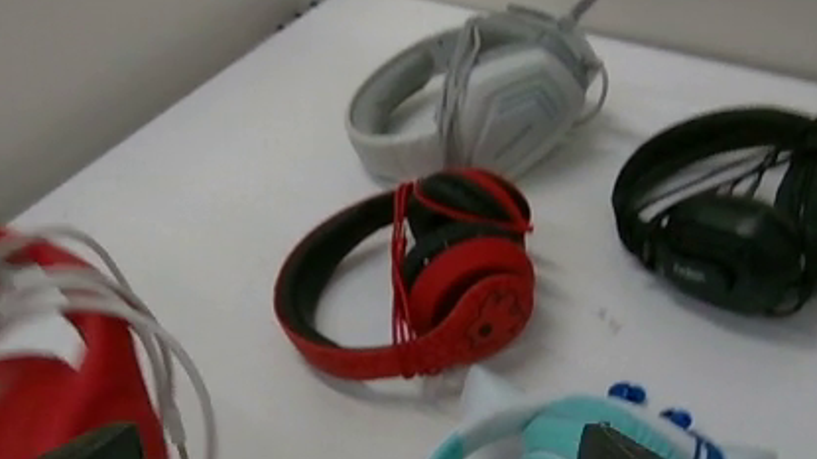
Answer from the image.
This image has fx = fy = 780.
> Looking down from my wrist, is the red headphones at (467, 270) off to my left?
No.
> Would the gripper still be short of the red headphones at (467, 270) after advancing 11 centimetres in the direction it points?
Yes.
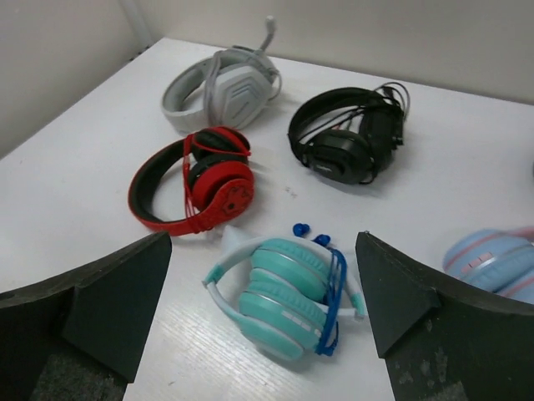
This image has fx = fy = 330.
> Looking down from my wrist, is the red headphones at (219, 183) off to my left?
Yes.
> Would the gripper still be short of the big earcup at (279, 308) after advancing 2 centimetres in the direction it points?
Yes.
